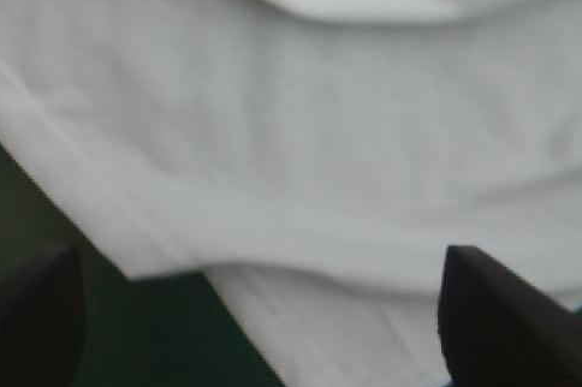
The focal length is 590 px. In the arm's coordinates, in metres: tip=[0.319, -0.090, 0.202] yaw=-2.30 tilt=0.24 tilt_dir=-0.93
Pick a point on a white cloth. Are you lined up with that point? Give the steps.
White cloth: pixel (304, 160)
Spot straight below the gripper: (249, 169)
Error right in the image: about 0.024 m
Error up in the image: about 0.004 m
Image right, in the arm's axes = (cos(yaw), sin(yaw)) = (cos(-2.30), sin(-2.30)) = (-0.666, -0.746)
Image up, in the arm's axes = (-sin(yaw), cos(yaw)) = (0.746, -0.666)
Move = error right * image right + error up * image up = 0.024 * (-0.666, -0.746) + 0.004 * (0.746, -0.666) = (-0.013, -0.021) m
Target = tip + move = (0.319, -0.090) + (-0.013, -0.021) = (0.306, -0.111) m
Length of the move = sqrt((-0.013)^2 + (-0.021)^2) = 0.025 m
Lined up (within 0.02 m)? 0.025 >= 0.02, so no
